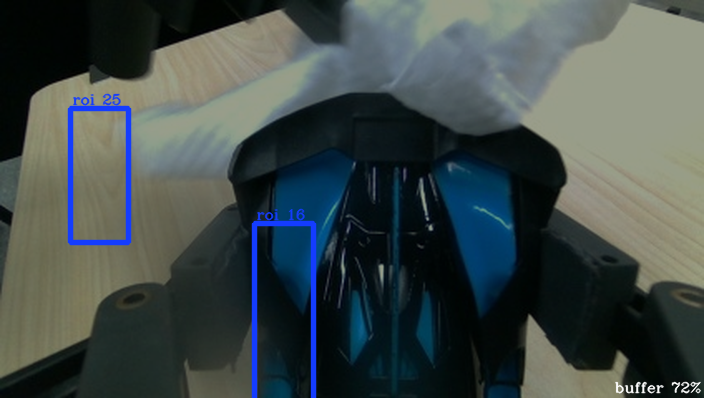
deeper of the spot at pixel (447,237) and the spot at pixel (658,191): spot at pixel (658,191)
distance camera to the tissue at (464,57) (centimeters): 6.8
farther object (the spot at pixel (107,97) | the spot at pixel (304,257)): spot at pixel (107,97)
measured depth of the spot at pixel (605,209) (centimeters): 21.1
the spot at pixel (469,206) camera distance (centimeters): 7.2
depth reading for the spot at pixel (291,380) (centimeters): 7.5
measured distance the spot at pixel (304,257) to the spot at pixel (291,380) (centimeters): 2.6
